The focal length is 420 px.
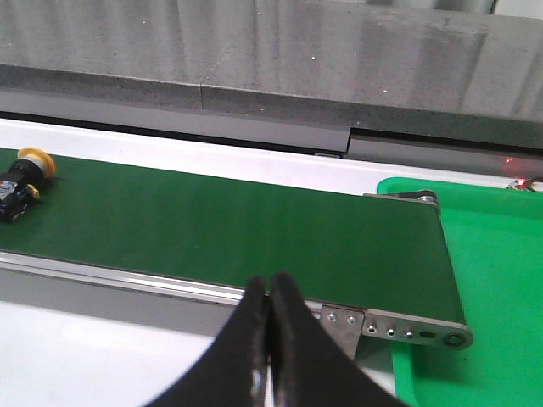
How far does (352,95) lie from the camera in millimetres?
592

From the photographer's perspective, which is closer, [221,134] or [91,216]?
[91,216]

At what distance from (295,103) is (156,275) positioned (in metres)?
0.335

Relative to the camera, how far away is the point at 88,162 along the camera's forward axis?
476mm

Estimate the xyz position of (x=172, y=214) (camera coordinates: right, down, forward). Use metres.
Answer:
(-0.094, 0.020, 0.407)

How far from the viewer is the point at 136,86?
0.610 metres

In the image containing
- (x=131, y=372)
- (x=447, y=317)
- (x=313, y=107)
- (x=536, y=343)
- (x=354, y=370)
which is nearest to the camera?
(x=354, y=370)

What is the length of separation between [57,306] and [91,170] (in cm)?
14.7

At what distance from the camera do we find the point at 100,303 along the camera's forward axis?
408 millimetres

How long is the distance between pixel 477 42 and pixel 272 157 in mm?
510

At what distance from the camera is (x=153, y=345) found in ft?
1.227

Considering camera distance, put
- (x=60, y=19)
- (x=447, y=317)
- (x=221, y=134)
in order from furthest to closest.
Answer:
(x=60, y=19) > (x=221, y=134) > (x=447, y=317)

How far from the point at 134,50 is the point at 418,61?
1.573 ft

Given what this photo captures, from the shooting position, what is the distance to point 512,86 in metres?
0.646

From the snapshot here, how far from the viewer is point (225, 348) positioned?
0.253 feet

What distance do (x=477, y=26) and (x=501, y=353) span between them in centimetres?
78.7

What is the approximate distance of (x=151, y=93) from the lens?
0.612 meters

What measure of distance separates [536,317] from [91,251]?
0.420 m

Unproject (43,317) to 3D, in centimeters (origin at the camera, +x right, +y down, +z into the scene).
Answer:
(-21.0, 11.6, 39.3)

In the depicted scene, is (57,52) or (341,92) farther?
(57,52)

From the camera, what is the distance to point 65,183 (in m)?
0.443

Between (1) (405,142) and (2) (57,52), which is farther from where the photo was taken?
(2) (57,52)

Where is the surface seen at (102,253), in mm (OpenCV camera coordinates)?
(-144, 51, 363)
